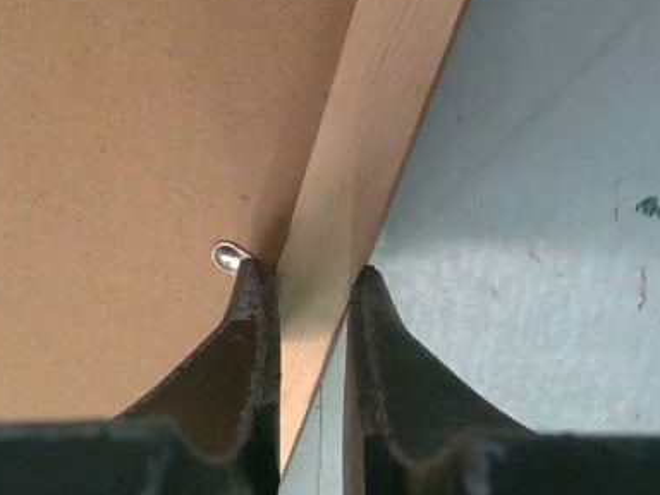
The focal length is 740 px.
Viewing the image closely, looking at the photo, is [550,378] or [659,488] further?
[550,378]

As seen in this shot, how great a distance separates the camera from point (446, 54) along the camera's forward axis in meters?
0.121

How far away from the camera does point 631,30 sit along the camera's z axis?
0.120m

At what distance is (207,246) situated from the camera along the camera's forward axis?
0.161m

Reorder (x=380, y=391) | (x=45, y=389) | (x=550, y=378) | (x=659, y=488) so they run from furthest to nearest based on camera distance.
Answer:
(x=45, y=389)
(x=550, y=378)
(x=380, y=391)
(x=659, y=488)

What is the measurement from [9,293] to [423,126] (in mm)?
117

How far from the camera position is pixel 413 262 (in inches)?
6.22

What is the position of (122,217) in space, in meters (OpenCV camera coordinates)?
(-0.046, -0.007, 0.164)

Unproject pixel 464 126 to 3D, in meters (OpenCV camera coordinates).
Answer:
(0.025, -0.023, 0.138)

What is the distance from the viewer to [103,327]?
18.6 cm

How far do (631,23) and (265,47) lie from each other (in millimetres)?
63

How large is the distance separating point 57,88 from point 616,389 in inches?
5.26

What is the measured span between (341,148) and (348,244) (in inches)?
0.75

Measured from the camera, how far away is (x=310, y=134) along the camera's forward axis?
0.140 meters

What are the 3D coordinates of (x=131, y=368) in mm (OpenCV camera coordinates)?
(-51, 31, 191)

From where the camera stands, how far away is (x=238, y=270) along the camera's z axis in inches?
6.24

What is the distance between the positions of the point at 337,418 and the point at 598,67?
8.1 centimetres

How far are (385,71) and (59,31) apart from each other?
2.67 inches

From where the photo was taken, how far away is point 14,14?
0.145 meters

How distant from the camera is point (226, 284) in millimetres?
166

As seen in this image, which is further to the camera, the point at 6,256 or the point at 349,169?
the point at 6,256

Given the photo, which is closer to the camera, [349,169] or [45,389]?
[349,169]

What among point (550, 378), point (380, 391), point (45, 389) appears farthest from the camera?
point (45, 389)
